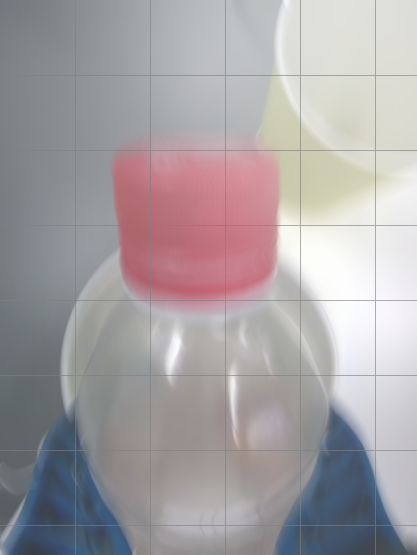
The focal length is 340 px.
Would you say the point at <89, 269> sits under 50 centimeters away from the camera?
No.
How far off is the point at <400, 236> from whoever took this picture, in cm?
51.3 centimeters.
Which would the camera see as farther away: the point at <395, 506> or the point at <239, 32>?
The point at <239, 32>.
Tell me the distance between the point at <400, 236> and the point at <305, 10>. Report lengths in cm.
34.1 centimeters.
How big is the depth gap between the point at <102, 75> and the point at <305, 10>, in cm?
93.4 centimeters.
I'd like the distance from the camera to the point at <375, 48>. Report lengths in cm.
36.7 centimeters.
